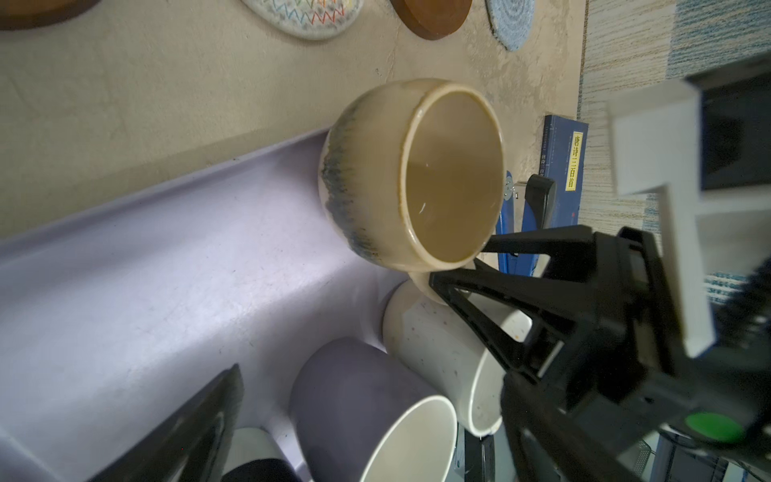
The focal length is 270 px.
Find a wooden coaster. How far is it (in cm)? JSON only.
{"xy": [432, 19], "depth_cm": 21.2}
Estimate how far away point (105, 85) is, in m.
0.12
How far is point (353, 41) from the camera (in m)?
0.18
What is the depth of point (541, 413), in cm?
7.7
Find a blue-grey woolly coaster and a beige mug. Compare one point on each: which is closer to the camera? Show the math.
Blue-grey woolly coaster: pixel (512, 37), depth ≈ 29.9 cm
Beige mug: pixel (394, 144), depth ≈ 10.6 cm
Comparison: 10.6 < 29.9
Closer: beige mug
